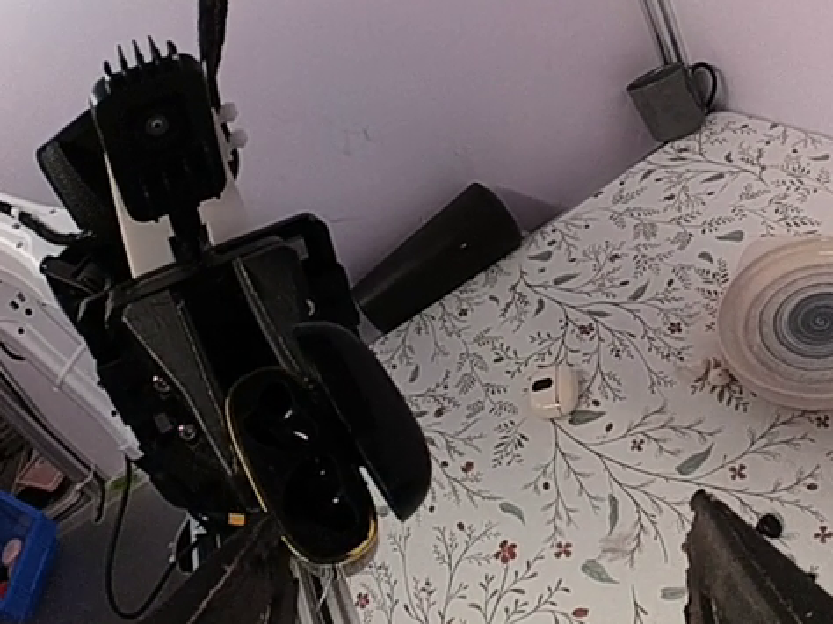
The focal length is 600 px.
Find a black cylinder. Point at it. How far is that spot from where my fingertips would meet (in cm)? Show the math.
Where the fingertips would meet: pixel (488, 542), depth ~ 9.3 cm
Black cylinder: pixel (438, 255), depth ~ 71.2 cm
Ahead = object depth - fingertip depth = 71.2 - 9.3 = 61.9 cm
Right of the fingertips ~ -5.1 cm
Down from the fingertips ~ -2.8 cm
Straight-line distance = sqrt(ahead**2 + right**2 + down**2) = sqrt(61.9**2 + (-5.1)**2 + (-2.8)**2) = 62.2 cm
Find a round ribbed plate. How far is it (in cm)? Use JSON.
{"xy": [821, 319], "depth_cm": 44.5}
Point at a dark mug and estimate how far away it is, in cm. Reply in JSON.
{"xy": [672, 101], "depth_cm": 76.9}
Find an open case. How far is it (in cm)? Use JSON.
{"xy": [294, 459], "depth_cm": 12.6}
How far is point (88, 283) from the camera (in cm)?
27.4
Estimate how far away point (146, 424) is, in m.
0.192
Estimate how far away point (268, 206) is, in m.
0.682
